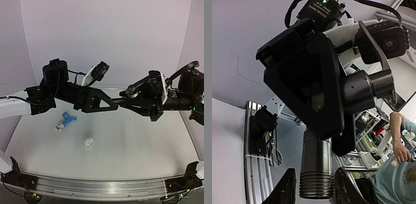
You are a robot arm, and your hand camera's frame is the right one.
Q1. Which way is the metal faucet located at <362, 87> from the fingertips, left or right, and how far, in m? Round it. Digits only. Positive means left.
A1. -0.03

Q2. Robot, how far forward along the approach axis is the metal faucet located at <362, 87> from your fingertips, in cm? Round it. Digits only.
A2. 2

